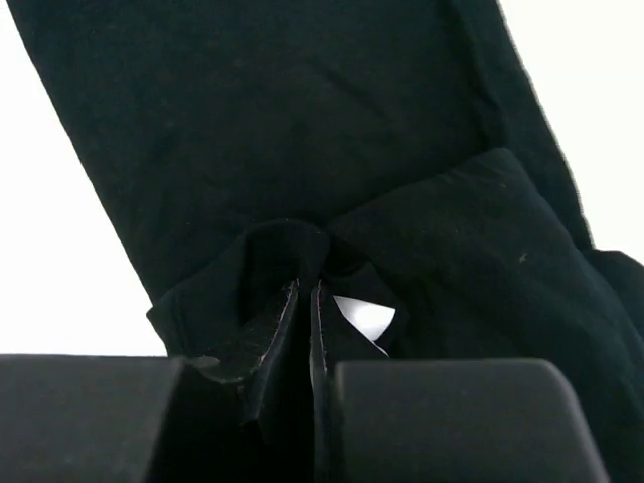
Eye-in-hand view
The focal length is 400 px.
What depth does the camera see point (393, 183) at? [cm] Answer in JSON.
=> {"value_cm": 15.5}
what depth is point (426, 317) at
[cm] Answer in JSON.
=> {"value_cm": 14.6}
What distance separates point (34, 200) from the camera? [cm] Answer in JSON.
=> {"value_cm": 15.8}
Please report the distance between the lens and point (114, 202). [cm] Answer in JSON.
=> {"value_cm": 15.6}
Along the viewing direction, how far away is point (146, 294)? [cm] Answer in JSON.
=> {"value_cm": 16.1}
Please determine how far apart point (600, 304) and point (426, 317) are. [cm] Answer in JSON.
=> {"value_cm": 6.1}
From this vantage point, how far off is point (262, 99)? [cm] Answer in JSON.
=> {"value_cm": 15.5}
